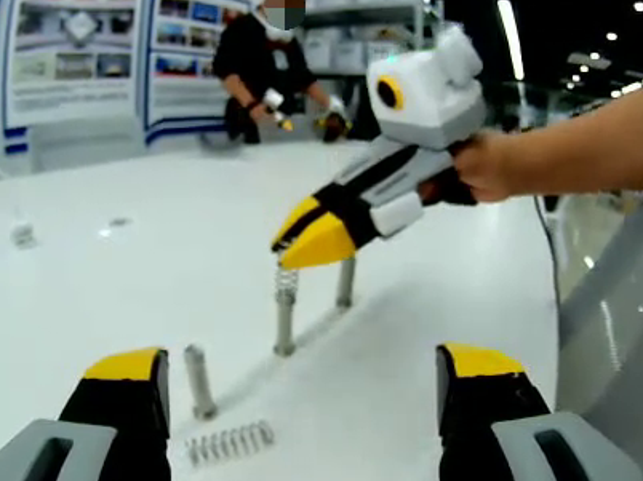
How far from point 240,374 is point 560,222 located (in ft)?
3.544

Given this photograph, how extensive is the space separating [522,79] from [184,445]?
21.943ft

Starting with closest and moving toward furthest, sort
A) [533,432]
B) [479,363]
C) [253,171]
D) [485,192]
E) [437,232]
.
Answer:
[533,432] → [479,363] → [485,192] → [437,232] → [253,171]

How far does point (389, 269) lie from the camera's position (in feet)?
1.378

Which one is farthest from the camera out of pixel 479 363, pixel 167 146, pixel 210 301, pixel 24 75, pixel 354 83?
pixel 354 83

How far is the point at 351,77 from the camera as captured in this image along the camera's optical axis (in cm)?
269.9

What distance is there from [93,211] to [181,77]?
2075 mm

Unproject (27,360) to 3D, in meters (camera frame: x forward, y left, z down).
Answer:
(0.187, 0.231, 0.110)

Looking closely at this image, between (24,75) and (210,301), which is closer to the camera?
(210,301)

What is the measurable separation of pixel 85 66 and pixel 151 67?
49.7cm

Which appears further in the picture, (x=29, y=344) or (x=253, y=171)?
(x=253, y=171)

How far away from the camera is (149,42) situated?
1.810 meters

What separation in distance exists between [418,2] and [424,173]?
8.163 feet

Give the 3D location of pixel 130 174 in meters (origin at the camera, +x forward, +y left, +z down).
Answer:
(0.784, 0.503, -0.161)

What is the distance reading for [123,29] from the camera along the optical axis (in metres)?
1.618

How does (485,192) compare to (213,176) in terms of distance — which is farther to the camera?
(213,176)

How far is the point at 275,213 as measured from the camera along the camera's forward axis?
23.14 inches

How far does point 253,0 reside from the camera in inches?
93.52

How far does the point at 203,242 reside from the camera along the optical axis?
450mm

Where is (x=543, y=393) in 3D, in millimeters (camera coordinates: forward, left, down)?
(214, -181, 132)

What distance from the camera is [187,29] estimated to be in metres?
2.004

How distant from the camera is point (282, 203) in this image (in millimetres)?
646

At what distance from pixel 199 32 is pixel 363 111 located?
146.3 centimetres
